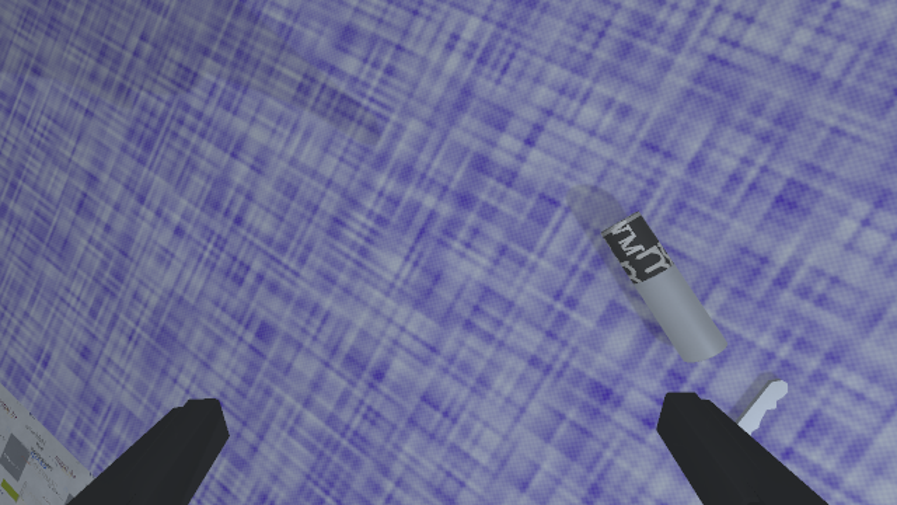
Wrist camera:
**Question:** Please say whether the spot at pixel (871, 334) lies to the right of the robot's hand. True or false?
**Answer:** True

**Question:** Which is closer to the gripper's jaws: the spot at pixel (100, 275), or the battery?
**Answer:** It's the battery.

**Question:** Robot, how far forward along the approach axis is the spot at pixel (871, 334) from your fingertips?
**Answer:** Around 6.4 centimetres to go.

